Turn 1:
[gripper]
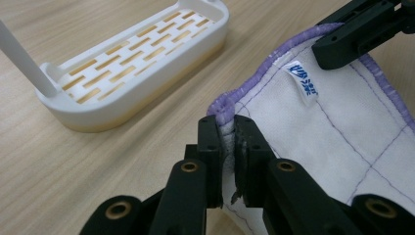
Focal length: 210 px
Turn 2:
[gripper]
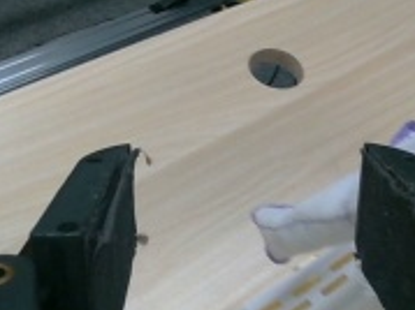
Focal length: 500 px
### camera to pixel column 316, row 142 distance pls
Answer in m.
0.393 meters

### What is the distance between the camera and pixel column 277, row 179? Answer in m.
0.366 meters

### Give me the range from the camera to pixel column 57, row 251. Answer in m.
0.071 meters

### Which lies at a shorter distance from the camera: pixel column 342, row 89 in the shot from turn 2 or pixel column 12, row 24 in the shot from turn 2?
Pixel column 342, row 89 in the shot from turn 2

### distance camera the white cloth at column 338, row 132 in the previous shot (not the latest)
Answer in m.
0.122 meters

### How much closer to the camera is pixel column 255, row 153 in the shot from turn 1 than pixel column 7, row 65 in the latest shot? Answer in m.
1.131 meters

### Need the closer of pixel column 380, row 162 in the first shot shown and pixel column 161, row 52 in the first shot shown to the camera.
Pixel column 380, row 162 in the first shot shown

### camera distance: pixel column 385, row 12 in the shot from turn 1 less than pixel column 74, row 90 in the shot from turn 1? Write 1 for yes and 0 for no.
1

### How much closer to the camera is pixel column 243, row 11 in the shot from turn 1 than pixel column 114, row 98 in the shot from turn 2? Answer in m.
0.150 meters

